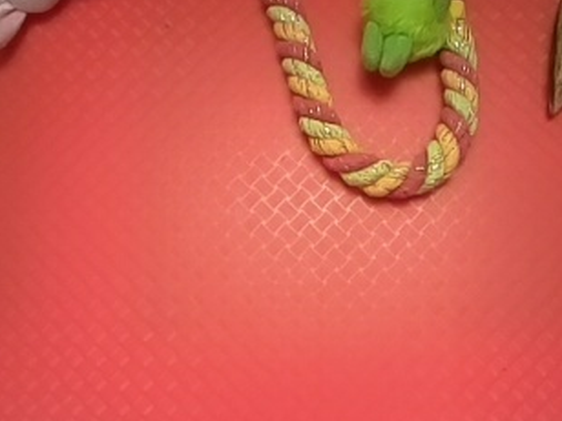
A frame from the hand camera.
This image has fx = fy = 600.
the red tray near 192,301 distance from lens: 0.265 m
sensor-to-green-yellow plush near 407,6 distance: 0.261 m
line length the green-yellow plush near 407,6 to the red tray near 192,301: 0.156 m
point 174,221 z distance from camera: 0.273 m
point 52,257 distance from lens: 0.271 m
point 201,246 depth (from camera): 0.270 m
camera depth of point 13,177: 0.280 m
